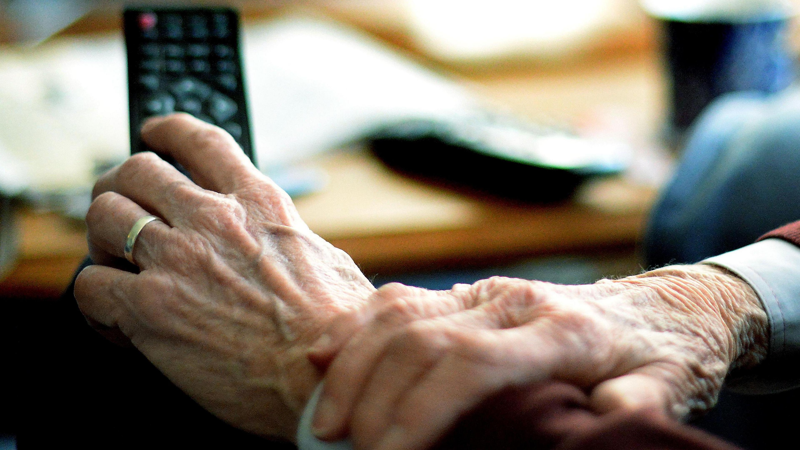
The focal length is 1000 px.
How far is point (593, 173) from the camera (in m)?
0.545
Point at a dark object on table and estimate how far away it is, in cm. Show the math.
Location: (494, 156)
Opposite edges: (367, 139), (621, 168)
Size in the image = √((621 − 367)² + (168 − 139)²) = 256 px
True size ≈ 14.8 cm
Distance = focal length × true size / size in the image = 1000 × 14.8 / 256 = 57.8 cm
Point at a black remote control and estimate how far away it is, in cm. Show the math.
Location: (185, 69)
Opposite edges: (134, 10), (253, 160)
Size in the image = √((253 − 134)² + (160 − 10)²) = 191 px
True size ≈ 8.5 cm
Distance = focal length × true size / size in the image = 1000 × 8.5 / 191 = 44.5 cm
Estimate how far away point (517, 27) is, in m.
0.838
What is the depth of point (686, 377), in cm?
32.8
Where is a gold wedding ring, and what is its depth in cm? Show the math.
Location: (135, 235)
Opposite edges: (125, 258), (146, 215)
Size in the image = √((146 − 125)² + (258 − 215)²) = 48 px
True size ≈ 1.7 cm
Distance = focal length × true size / size in the image = 1000 × 1.7 / 48 = 35.4 cm
